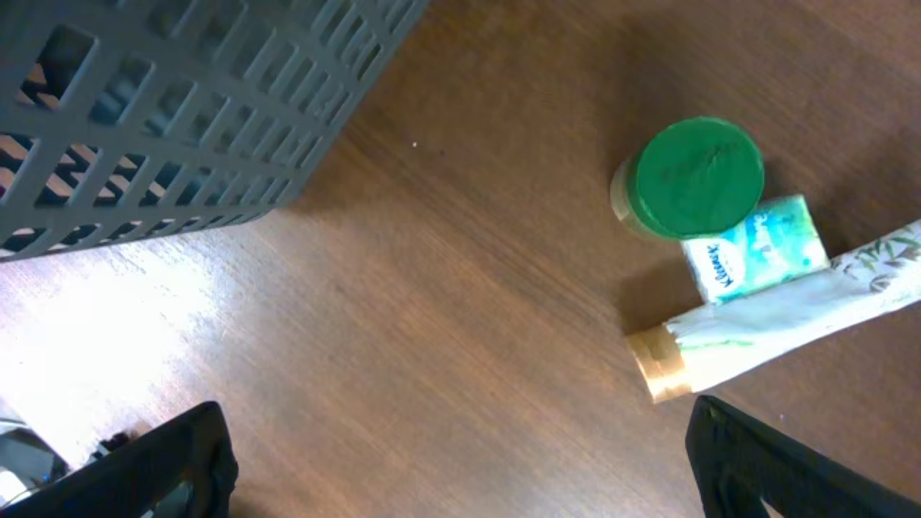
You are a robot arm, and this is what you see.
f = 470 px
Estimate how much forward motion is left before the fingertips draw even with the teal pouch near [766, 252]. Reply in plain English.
Projected onto the approach axis, the distance from the fingertips to the teal pouch near [766, 252] comes to 0.198 meters.

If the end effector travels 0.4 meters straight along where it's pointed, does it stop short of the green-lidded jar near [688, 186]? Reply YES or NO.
NO

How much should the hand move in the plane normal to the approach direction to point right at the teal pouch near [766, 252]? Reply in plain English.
The sideways and vertical offset from the gripper's axis to the teal pouch near [766, 252] is 0.194 meters right and 0.054 meters down.

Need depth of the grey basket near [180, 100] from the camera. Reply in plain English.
The grey basket near [180, 100] lies at roughly 0.181 meters from the camera.

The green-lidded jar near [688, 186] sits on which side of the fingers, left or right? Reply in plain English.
With the gripper as reference, the green-lidded jar near [688, 186] sits to the right.

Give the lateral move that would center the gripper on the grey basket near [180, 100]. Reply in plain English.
The arm's lateral step to align the jaws with the grey basket near [180, 100] is 0.110 meters left.

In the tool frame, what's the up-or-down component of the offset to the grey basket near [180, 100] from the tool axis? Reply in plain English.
In the wrist view, the vertical jog that puts the tool tip in line with the grey basket near [180, 100] is 0.049 meters up.

